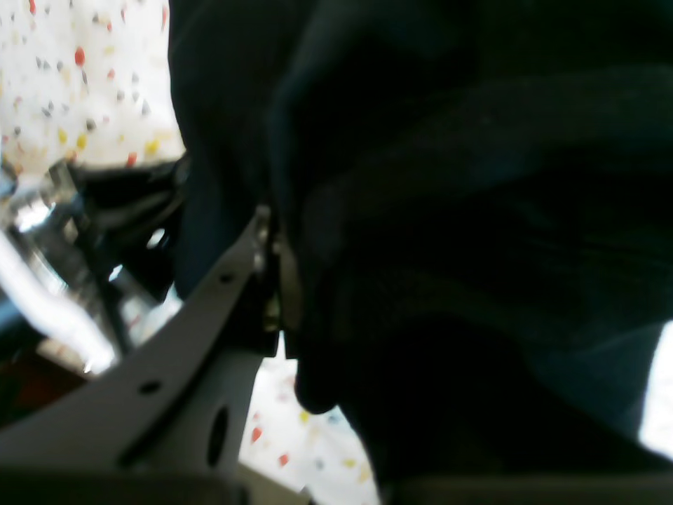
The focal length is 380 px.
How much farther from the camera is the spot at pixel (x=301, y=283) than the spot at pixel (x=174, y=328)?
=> roughly 2.8cm
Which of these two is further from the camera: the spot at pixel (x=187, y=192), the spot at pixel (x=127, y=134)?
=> the spot at pixel (x=127, y=134)
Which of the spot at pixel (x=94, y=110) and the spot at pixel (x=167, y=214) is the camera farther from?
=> the spot at pixel (x=94, y=110)
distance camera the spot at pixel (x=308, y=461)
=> roughly 26.4cm
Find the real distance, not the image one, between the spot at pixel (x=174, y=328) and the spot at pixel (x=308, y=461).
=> roughly 23.6cm
